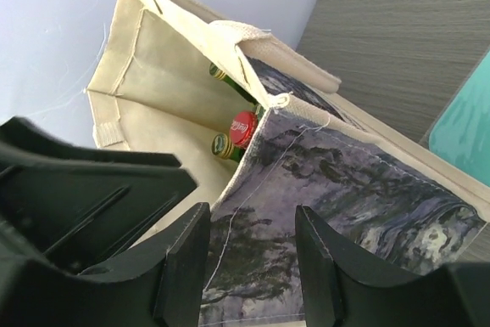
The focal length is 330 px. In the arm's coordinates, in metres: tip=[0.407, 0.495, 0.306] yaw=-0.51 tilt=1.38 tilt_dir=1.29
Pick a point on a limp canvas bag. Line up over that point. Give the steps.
Limp canvas bag: at (319, 154)
Going straight down, the gripper lands at: (473, 267)
Error right in the image ~ 0.021 m (measured parallel to the ground, though from here the point appears left of the landing spot)
Error up in the image ~ 0.029 m
Image right, in the arm's axes = (cos(yaw), sin(yaw)) = (cos(-0.51), sin(-0.51)) = (0.873, -0.488)
Image up, in the arm's axes = (-sin(yaw), cos(yaw)) = (0.488, 0.873)
Move = error right * image right + error up * image up = 0.021 * (0.873, -0.488) + 0.029 * (0.488, 0.873) = (0.032, 0.015) m
Target = tip + move = (0.407, 0.495) + (0.032, 0.015) = (0.439, 0.510) m
Length of the move = sqrt(0.032**2 + 0.015**2) = 0.035 m
Lined up to begin with (within 0.02 m)? 0.035 >= 0.02, so no
